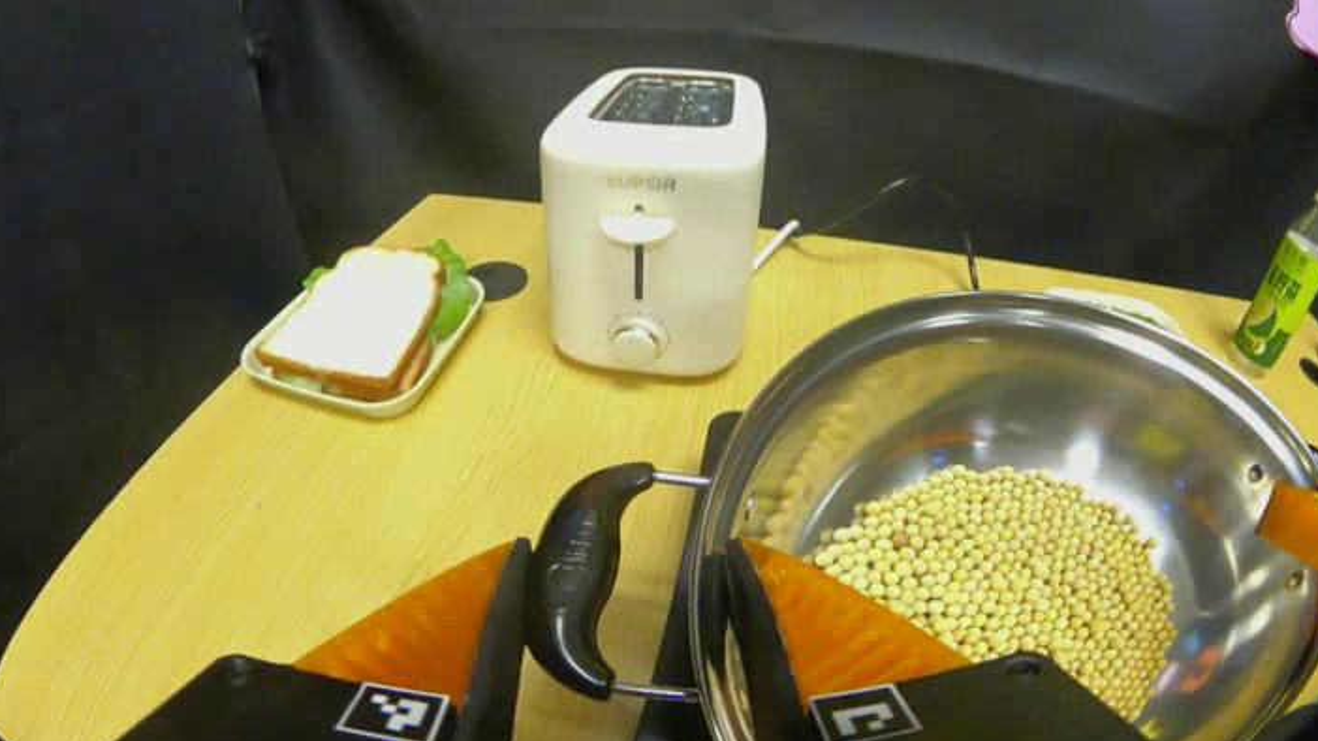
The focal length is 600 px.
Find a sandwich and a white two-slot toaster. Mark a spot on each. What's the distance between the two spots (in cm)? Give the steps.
Sandwich: pixel (380, 309), depth: about 33.7 cm
White two-slot toaster: pixel (657, 145), depth: about 27.8 cm
Offset across the image: about 18.8 cm
Depth offset = 33.7 - 27.8 = 5.9 cm
Total distance = sqrt(offset across the image^2 + depth offset^2) = sqrt(18.8^2 + 5.9^2) = 19.7 cm
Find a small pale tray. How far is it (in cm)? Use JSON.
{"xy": [264, 375], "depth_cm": 31.7}
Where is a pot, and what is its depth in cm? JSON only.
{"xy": [982, 380], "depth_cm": 21.5}
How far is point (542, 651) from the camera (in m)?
0.10
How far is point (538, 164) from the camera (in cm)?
59.4
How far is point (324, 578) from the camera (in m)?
0.22
